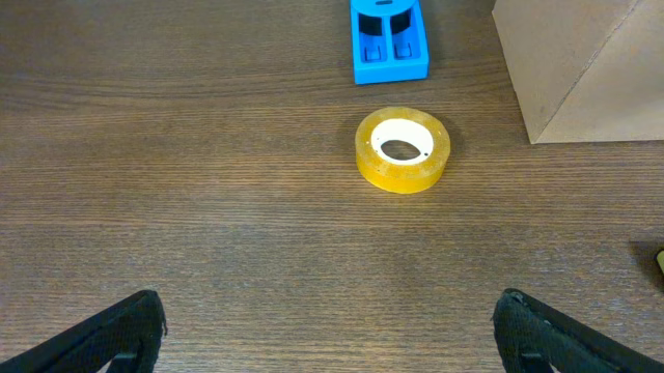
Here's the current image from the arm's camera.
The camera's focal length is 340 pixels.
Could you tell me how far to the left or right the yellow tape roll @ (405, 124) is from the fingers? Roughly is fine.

0.05 metres to the right

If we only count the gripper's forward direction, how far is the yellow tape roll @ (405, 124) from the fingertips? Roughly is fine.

0.14 metres

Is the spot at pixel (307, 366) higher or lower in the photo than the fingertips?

lower

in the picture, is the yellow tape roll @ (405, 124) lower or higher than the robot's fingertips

higher

